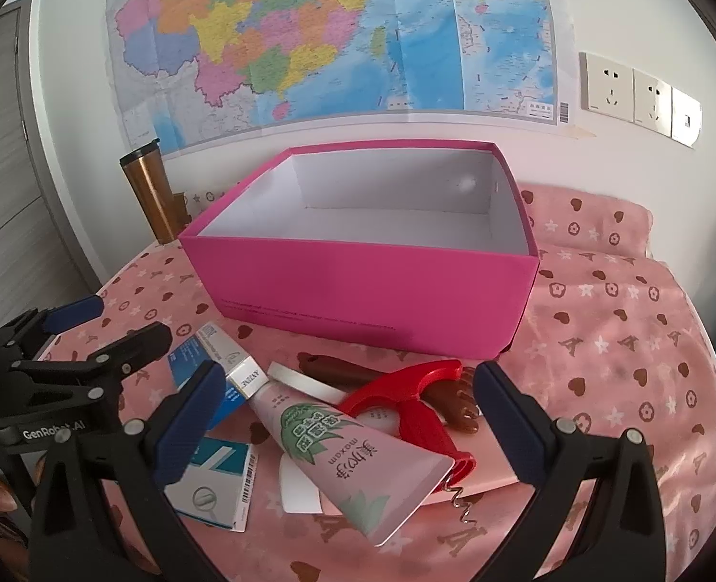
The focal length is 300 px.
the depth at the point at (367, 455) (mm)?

123 mm

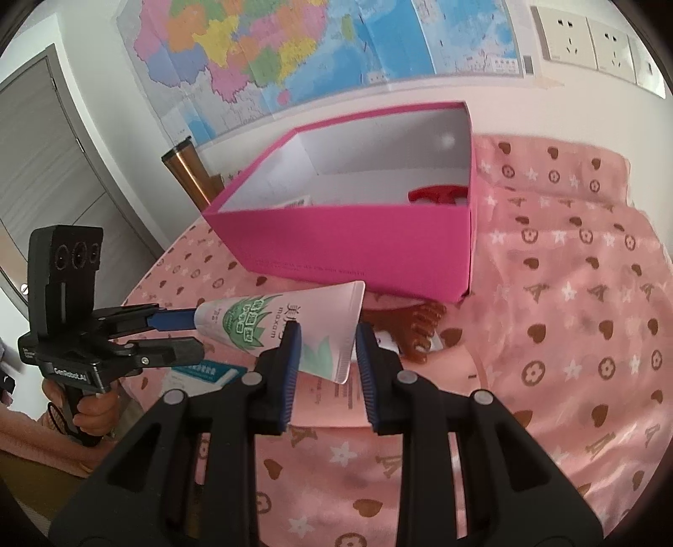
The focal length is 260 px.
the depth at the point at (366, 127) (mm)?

354 mm

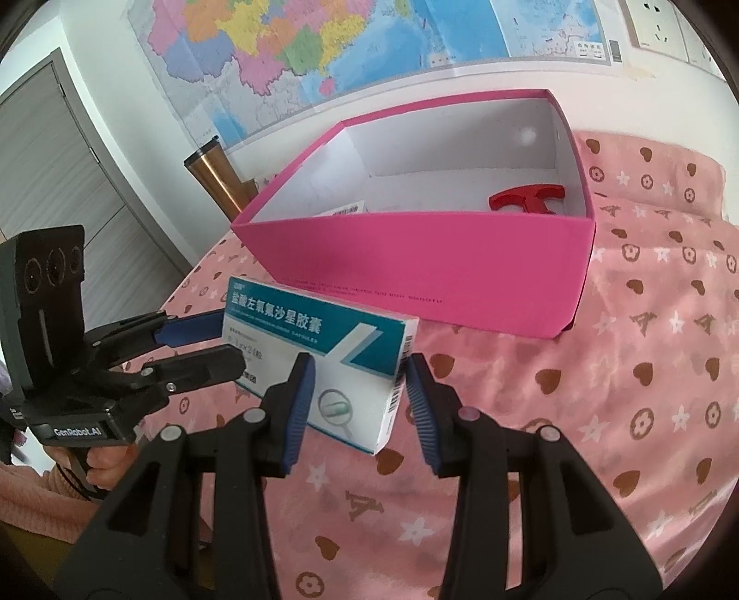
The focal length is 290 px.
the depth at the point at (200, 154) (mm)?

429 mm

